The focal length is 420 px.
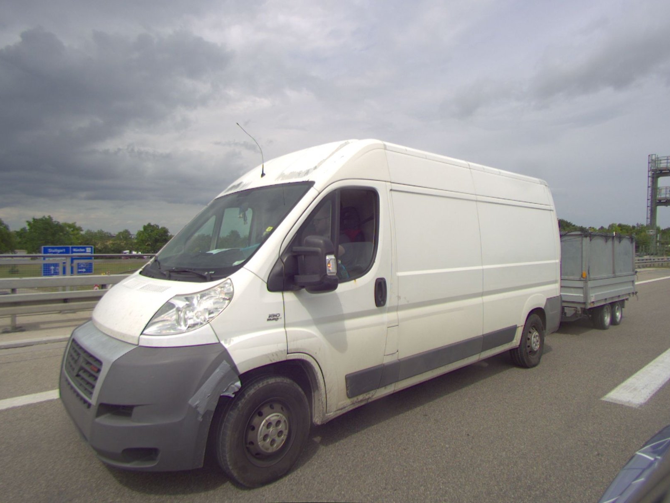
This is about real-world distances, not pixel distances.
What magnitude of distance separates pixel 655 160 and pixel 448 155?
50.8 metres

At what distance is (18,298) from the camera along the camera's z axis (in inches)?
246

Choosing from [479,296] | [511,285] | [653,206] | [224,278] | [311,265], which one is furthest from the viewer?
[653,206]

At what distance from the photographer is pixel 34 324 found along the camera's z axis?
680 cm

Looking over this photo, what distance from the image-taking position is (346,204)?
3.78 metres

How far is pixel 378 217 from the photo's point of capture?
3.89 metres

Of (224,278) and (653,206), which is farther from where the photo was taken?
(653,206)

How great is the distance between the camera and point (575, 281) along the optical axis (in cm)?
738

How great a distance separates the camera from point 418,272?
3.68 meters

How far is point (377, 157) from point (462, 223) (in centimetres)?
129

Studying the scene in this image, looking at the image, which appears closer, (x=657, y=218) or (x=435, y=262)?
(x=435, y=262)

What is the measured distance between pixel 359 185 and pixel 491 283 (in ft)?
6.93

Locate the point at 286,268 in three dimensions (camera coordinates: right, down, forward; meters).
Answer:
(-0.34, 0.11, 2.84)

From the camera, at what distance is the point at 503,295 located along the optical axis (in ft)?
15.5

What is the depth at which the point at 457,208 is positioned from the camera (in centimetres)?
419

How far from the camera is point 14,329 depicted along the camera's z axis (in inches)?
253

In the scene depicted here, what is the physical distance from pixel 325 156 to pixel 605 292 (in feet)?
18.8

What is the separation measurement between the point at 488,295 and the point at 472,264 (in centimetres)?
45

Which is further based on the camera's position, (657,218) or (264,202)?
(657,218)

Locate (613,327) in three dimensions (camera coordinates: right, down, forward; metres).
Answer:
(5.23, 1.36, 8.10)

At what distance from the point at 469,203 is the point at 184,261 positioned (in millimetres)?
2954

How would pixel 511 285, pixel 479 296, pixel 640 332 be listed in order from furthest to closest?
pixel 640 332, pixel 511 285, pixel 479 296

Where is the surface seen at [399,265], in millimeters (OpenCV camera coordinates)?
(535, 111, 3496)
